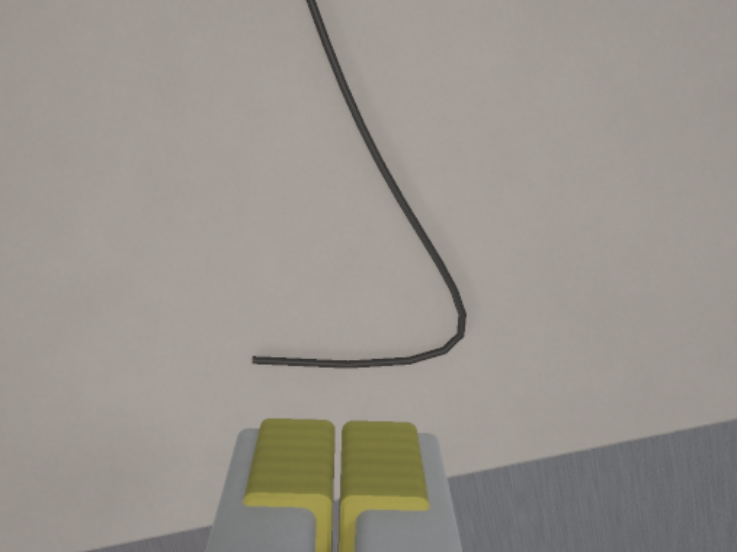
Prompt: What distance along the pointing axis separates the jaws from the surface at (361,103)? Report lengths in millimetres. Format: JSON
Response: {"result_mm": 236}

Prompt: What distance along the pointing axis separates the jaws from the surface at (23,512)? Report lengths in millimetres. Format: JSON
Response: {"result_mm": 228}

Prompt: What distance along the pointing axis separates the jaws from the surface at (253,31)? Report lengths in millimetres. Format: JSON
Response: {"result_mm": 236}

